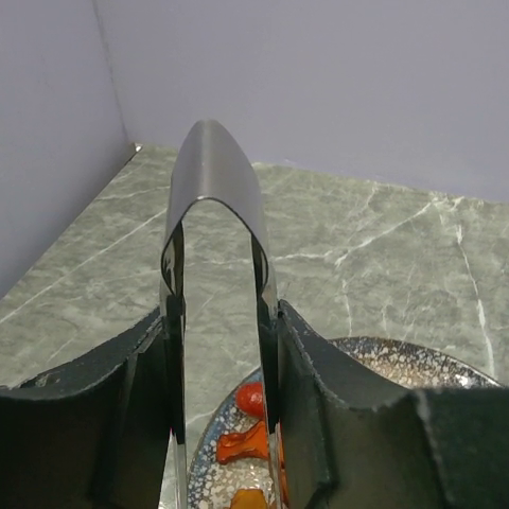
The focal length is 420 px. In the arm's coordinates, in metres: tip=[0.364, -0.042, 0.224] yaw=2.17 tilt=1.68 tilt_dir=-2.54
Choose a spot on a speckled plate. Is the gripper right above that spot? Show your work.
Speckled plate: pixel (409, 365)
Where the gripper would land: (238, 486)
Gap right in the image ≈ 0.141 m
Gap up in the image ≈ 0.091 m
Image right, in the arm's axes = (cos(yaw), sin(yaw)) = (cos(2.17), sin(2.17)) = (-0.564, 0.826)
Image up, in the arm's axes = (-sin(yaw), cos(yaw)) = (-0.826, -0.564)
Move = gap right · image right + gap up · image up = 0.141 · (-0.564, 0.826) + 0.091 · (-0.826, -0.564) = (-0.155, 0.065) m
New position = tip + move = (0.364, -0.042) + (-0.155, 0.065) = (0.209, 0.023) m
Length of the move = √((-0.155)² + 0.065²) = 0.168 m
Lined up (within 0.02 m)? 0.168 ≥ 0.02, so no
